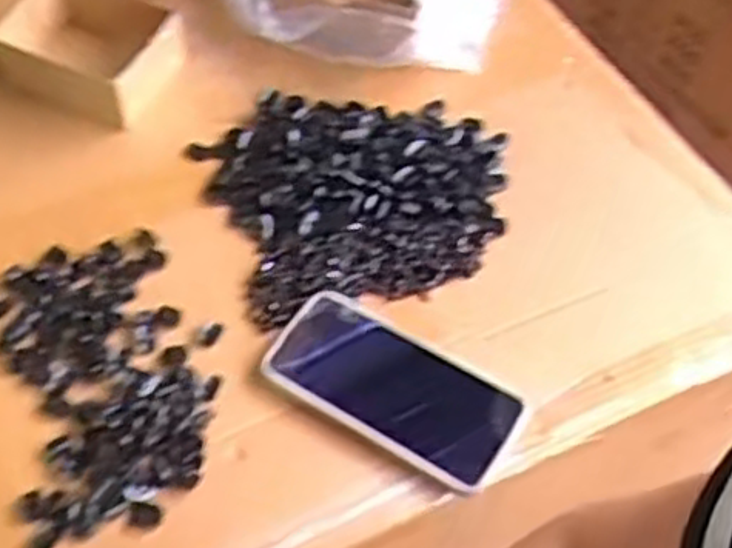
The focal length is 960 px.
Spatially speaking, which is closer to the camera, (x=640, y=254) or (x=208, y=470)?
(x=208, y=470)

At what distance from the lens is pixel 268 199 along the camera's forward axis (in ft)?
2.38

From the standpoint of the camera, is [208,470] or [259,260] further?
[259,260]

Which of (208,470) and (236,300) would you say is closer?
(208,470)

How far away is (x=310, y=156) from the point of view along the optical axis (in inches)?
29.11

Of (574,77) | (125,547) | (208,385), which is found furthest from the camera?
(574,77)

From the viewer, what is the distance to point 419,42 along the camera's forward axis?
80.7 centimetres

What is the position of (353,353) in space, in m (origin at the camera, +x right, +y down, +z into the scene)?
(-0.009, 0.053, 0.641)

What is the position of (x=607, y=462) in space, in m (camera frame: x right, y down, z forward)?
(0.158, 0.124, 0.647)

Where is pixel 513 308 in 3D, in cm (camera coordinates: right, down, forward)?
(10.4, 2.4, 68.5)

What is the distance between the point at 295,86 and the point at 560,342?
31.2 cm

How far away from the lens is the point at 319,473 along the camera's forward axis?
60.6 cm

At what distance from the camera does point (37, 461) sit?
0.60m

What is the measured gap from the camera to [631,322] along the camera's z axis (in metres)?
0.68

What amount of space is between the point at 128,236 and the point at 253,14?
24.2cm

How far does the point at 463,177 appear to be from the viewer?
748mm

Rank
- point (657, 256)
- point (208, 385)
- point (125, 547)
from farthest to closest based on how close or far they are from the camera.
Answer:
point (657, 256) → point (208, 385) → point (125, 547)

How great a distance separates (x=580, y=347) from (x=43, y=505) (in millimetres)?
367

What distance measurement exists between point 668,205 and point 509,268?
0.457 feet

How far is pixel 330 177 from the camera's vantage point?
2.390 ft

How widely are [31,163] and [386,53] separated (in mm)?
307

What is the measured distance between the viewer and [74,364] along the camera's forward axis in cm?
64.6

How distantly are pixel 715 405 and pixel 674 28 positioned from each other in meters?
1.12
